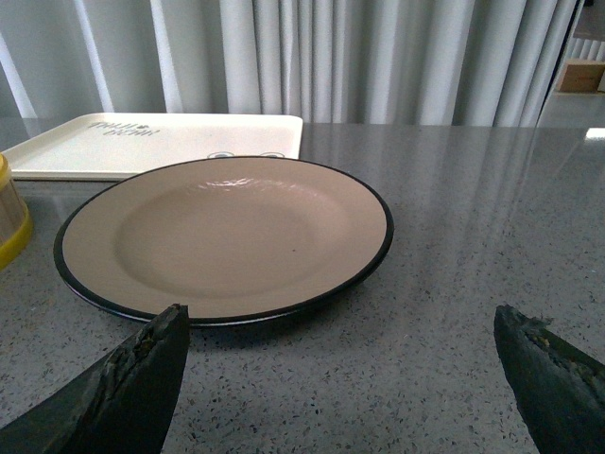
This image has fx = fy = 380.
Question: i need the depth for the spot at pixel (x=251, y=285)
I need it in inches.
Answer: 10.1 inches.

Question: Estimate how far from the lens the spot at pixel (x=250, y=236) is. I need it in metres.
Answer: About 0.302 metres from the camera.

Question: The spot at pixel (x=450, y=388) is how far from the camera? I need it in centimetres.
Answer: Close to 20.1 centimetres.

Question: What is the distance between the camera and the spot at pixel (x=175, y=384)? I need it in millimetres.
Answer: Roughly 91 millimetres.

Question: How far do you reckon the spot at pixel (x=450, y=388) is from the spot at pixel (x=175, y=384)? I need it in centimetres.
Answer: They're about 16.2 centimetres apart.

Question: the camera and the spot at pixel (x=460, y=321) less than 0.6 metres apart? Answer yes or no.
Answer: Yes.

